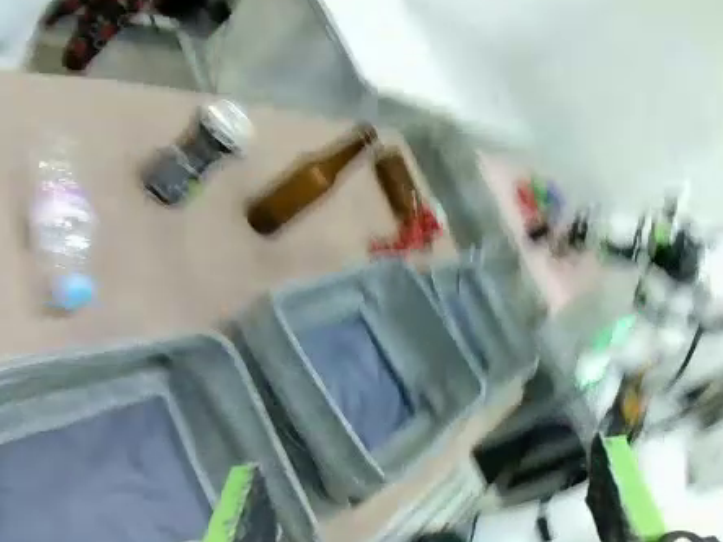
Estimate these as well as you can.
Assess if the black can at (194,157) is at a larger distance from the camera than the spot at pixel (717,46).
no

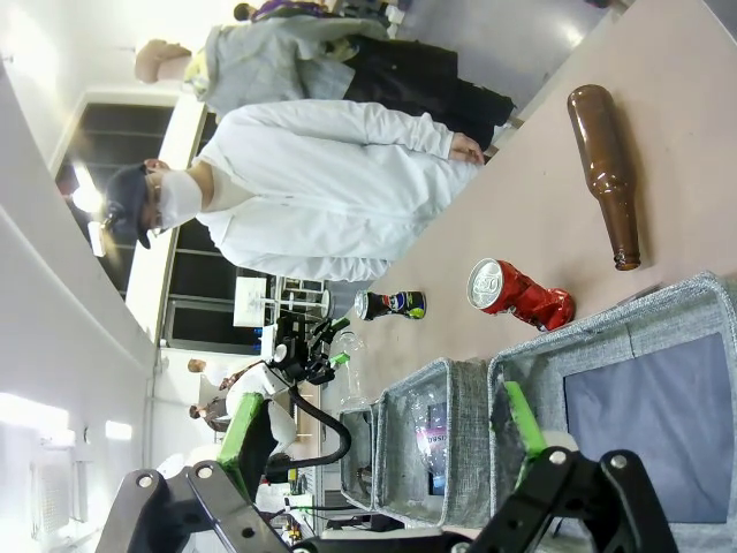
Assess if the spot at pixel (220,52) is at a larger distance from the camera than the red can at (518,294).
yes

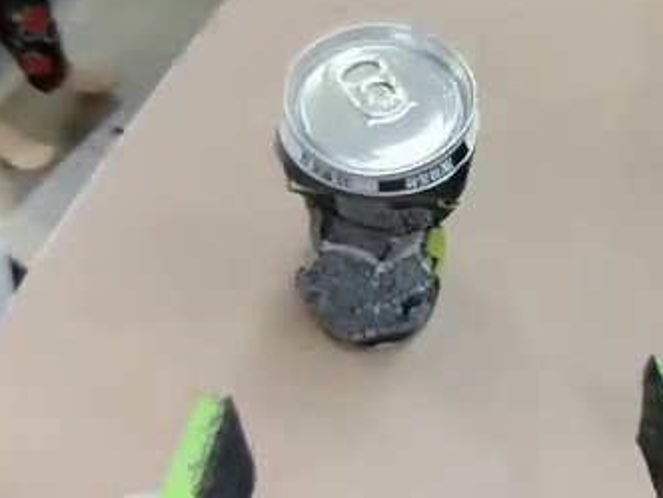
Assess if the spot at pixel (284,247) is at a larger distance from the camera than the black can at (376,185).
yes

